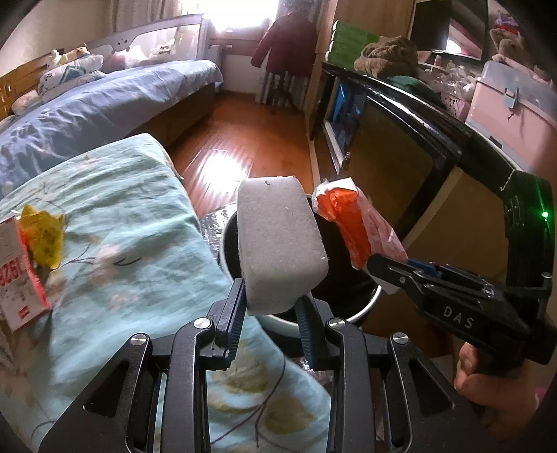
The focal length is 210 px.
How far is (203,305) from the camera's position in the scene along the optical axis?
0.474ft

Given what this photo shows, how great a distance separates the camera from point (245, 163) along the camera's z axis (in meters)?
1.204

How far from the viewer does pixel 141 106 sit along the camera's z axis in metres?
0.663

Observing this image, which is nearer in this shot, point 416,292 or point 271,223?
point 271,223

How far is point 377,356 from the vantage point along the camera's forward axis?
6.1 centimetres

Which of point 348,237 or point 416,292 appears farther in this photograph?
point 348,237

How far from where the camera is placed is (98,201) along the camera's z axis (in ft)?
0.636

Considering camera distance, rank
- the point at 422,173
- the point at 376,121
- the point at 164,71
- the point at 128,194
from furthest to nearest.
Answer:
the point at 164,71 → the point at 376,121 → the point at 422,173 → the point at 128,194

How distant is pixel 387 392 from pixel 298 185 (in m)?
0.090

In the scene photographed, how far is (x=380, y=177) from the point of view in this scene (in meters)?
0.398

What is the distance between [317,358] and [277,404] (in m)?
0.079

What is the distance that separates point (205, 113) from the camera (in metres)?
1.492

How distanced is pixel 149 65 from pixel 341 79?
1621 millimetres

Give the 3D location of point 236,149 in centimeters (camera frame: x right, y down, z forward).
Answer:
(-20.5, -50.9, 130.8)

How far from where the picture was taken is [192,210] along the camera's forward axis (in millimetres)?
219

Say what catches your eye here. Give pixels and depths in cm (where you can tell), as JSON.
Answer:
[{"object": "bed", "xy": [104, 100], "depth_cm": 47.5}, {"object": "red-white carton", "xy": [17, 272]}, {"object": "yellow wrapper", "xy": [45, 237]}, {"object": "dark cabinet", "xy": [400, 146], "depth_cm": 32.4}, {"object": "teal floral cloth", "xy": [115, 222], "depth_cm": 18.1}, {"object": "white foam block", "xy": [278, 240], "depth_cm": 7.6}]

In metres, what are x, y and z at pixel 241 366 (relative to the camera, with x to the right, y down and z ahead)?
(-0.018, 0.091, 0.120)

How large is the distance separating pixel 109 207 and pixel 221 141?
51.65 inches
